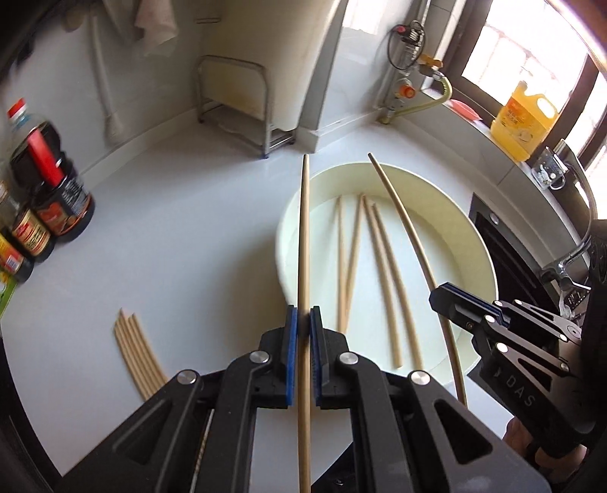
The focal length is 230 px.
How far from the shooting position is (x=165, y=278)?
251 mm

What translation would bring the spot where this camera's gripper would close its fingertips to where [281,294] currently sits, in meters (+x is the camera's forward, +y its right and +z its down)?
(0.138, -0.025, 0.012)

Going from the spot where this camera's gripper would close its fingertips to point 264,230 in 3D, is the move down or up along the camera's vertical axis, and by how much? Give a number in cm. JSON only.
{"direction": "up", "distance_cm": 6.6}

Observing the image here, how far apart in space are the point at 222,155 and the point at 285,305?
29.0cm

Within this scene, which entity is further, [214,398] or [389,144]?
[389,144]

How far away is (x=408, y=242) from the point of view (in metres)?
0.306

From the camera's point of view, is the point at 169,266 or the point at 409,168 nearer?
the point at 169,266

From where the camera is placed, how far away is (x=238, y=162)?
370 mm

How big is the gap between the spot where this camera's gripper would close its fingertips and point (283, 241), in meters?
0.097

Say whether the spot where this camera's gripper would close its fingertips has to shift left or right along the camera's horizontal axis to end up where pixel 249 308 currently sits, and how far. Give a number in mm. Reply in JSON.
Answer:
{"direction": "left", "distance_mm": 60}

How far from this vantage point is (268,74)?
0.832 ft

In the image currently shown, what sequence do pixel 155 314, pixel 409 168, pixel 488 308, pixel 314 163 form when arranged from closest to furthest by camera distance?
pixel 488 308 < pixel 155 314 < pixel 314 163 < pixel 409 168

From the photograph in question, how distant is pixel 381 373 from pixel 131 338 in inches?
10.56

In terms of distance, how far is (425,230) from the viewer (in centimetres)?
32.4

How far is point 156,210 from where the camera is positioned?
0.297 meters

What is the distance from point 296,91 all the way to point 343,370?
331 millimetres

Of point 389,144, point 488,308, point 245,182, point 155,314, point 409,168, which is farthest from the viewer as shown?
point 389,144

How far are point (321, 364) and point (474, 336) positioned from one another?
0.097 meters

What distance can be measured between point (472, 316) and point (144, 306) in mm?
317

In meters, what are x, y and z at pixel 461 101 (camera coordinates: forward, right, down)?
(0.443, 0.457, -0.440)

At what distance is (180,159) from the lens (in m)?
0.358

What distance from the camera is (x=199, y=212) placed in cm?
30.7

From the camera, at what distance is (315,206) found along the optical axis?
304 mm

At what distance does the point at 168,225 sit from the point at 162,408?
0.292 meters

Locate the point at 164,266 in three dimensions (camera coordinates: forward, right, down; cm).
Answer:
(25.9, -17.6, 1.5)

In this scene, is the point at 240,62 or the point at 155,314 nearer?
the point at 155,314

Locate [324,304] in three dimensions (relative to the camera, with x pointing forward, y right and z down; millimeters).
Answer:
(244, 23, 53)
